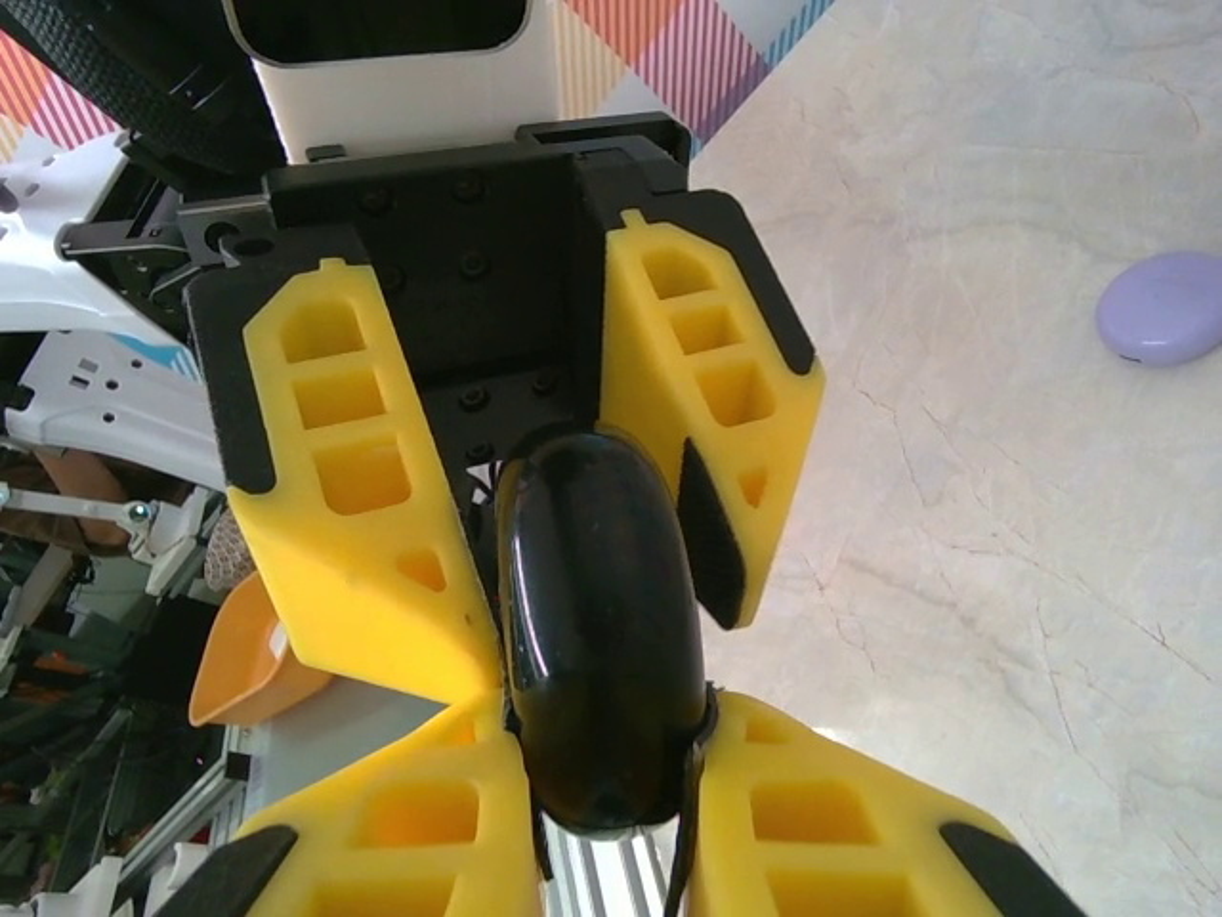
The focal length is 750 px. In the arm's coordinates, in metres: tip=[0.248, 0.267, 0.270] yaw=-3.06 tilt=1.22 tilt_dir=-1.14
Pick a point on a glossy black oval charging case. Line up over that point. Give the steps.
Glossy black oval charging case: pixel (596, 612)
Where the gripper would land: (614, 744)
Offset right in the image ≈ 0.018 m, after correcting for the viewing angle (in raw pixels, the point is left of the landing spot)
Offset up in the image ≈ 0.005 m
Image right, in the arm's axes = (cos(yaw), sin(yaw)) = (cos(-3.06), sin(-3.06)) = (-0.997, -0.082)
Image up, in the arm's axes = (-sin(yaw), cos(yaw)) = (0.082, -0.997)
Move = offset right × image right + offset up × image up = 0.018 × (-0.997, -0.082) + 0.005 × (0.082, -0.997) = (-0.018, -0.006) m
Goal = tip + move = (0.248, 0.267) + (-0.018, -0.006) = (0.230, 0.261) m
Length of the move = √((-0.018)² + (-0.006)²) = 0.019 m
Lined up before moving (within 0.02 m)? 0.019 < 0.02, so yes
